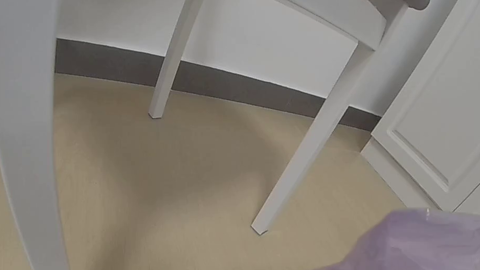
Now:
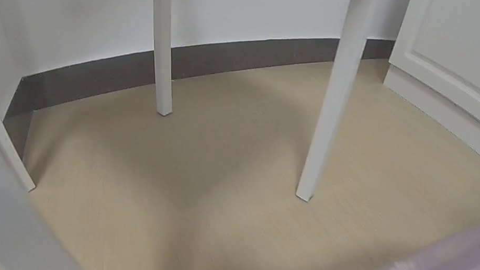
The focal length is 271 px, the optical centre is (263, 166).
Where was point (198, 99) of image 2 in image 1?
[188, 115]
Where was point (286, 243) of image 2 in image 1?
[230, 266]
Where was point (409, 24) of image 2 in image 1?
[397, 105]
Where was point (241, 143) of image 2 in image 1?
[215, 165]
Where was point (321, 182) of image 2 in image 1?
[277, 222]
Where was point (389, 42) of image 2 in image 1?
[375, 116]
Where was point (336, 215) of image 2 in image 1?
[283, 255]
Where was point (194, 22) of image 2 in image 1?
[209, 46]
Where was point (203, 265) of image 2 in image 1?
[147, 262]
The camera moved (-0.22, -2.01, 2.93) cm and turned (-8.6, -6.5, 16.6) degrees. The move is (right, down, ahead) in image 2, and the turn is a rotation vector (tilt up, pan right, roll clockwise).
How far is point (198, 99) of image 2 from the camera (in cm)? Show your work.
Same point in image 1: (188, 115)
Lens distortion: small
Without the rotation = (188, 115) rotated by (8.6, 6.5, -16.6) degrees = (201, 94)
Parallax in y = 94 - 99 = -5 px, too small to triangulate
Depth ≈ 65.9 cm
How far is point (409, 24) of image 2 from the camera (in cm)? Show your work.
Same point in image 1: (397, 105)
Lens distortion: too large to triangulate
Depth ≈ 72.8 cm
